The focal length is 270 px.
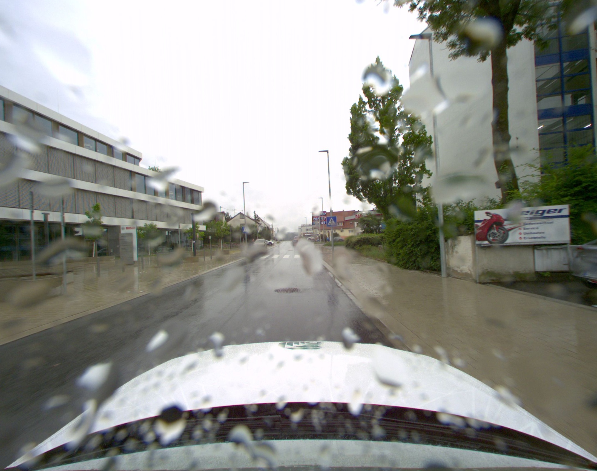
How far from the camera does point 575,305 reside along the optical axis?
4.82 metres

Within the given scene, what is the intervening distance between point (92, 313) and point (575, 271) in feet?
34.2

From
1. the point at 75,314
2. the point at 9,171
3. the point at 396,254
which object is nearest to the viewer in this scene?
the point at 75,314

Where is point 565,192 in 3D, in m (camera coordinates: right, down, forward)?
(7.86, -1.25, 7.92)

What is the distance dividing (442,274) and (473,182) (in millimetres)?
15031

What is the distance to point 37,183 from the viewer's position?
28.8 meters

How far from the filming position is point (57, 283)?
25.0ft

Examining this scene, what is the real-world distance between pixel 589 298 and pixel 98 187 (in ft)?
146

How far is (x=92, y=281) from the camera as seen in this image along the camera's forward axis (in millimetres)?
11078

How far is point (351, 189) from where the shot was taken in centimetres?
2192

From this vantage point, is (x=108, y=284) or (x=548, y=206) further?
(x=108, y=284)

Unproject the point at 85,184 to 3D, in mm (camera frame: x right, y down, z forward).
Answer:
(-26892, -6337, 33415)

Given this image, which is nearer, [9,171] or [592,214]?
[592,214]

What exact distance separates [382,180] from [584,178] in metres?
13.9

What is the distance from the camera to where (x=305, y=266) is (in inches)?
767

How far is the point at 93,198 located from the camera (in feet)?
114

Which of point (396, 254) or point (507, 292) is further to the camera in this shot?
point (396, 254)

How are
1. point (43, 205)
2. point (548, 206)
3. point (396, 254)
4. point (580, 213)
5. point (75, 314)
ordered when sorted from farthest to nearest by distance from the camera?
point (43, 205) → point (396, 254) → point (580, 213) → point (548, 206) → point (75, 314)

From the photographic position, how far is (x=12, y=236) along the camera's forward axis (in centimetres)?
3270

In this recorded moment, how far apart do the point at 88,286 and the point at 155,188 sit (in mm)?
40936

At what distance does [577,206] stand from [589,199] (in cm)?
54

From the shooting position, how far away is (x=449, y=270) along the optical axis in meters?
8.81

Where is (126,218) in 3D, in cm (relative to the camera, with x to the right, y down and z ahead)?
(-2533, -239, 3892)
